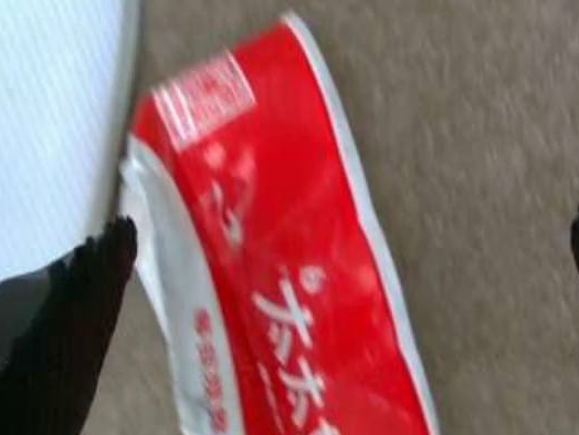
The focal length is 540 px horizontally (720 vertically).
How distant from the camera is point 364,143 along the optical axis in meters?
0.237

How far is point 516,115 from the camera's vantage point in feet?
0.763

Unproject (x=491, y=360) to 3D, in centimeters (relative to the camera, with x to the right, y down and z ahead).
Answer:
(8.7, 4.6, 22.5)

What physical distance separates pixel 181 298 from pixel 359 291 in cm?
6.9

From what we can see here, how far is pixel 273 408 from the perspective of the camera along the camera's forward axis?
20.2 cm

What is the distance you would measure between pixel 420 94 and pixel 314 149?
0.055 meters

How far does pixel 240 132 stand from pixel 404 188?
0.074m

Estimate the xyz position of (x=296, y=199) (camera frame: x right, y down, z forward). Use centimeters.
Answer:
(0.3, -0.5, 21.3)

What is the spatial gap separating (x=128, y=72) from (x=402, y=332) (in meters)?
0.146

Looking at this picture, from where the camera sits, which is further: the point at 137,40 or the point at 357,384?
the point at 137,40

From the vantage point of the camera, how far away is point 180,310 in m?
0.198

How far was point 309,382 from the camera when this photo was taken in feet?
0.669

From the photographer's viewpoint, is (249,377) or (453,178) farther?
(453,178)

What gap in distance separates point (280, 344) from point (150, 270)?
0.056m

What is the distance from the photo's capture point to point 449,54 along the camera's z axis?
9.33 inches

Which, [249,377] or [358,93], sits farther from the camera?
[358,93]

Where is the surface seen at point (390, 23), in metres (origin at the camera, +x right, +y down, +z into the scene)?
(0.046, -0.065, 0.240)

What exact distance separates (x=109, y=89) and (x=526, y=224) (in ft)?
0.608

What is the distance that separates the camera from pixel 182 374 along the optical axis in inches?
7.71

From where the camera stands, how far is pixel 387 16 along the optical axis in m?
0.240

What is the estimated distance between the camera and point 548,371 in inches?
8.76
